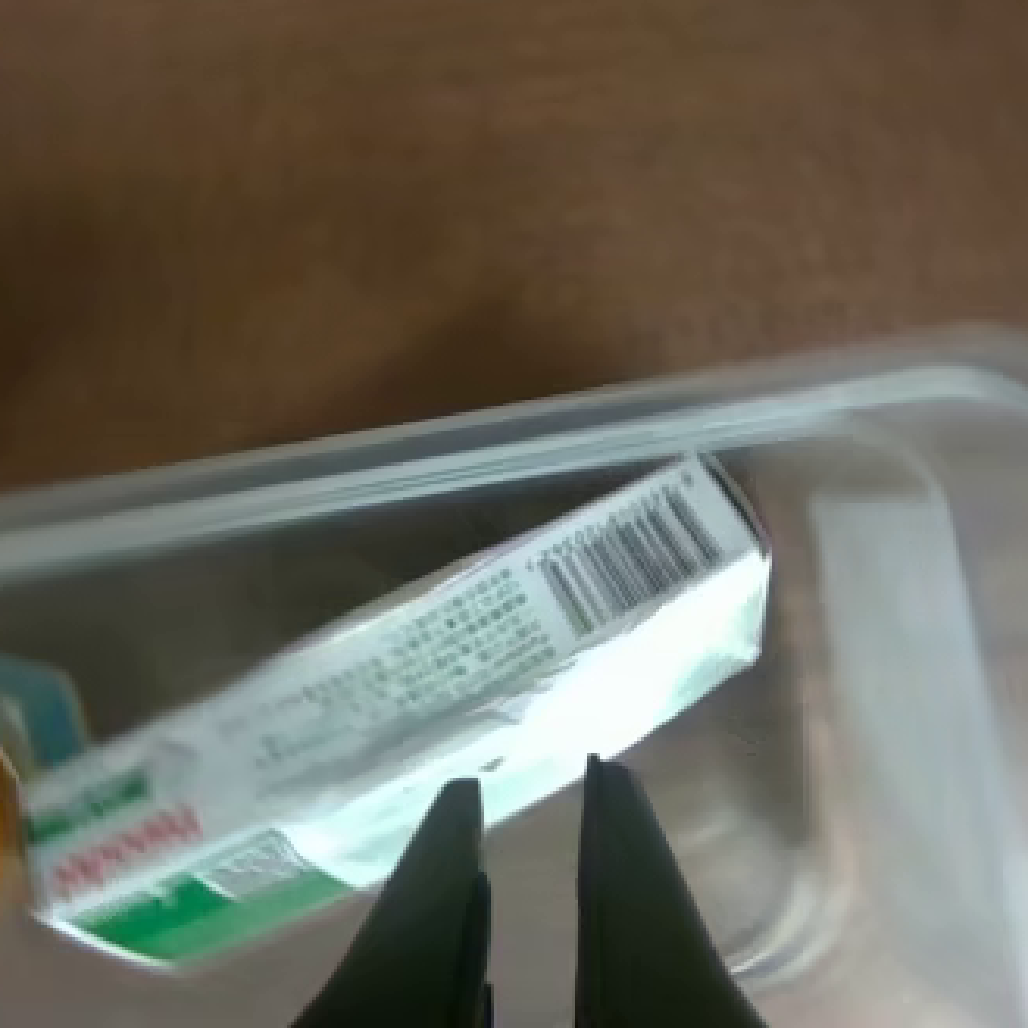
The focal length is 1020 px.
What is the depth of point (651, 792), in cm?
21.3
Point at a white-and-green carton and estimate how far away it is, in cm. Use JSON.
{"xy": [242, 810], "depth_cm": 15.4}
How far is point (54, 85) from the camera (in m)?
0.210
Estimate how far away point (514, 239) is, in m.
0.215
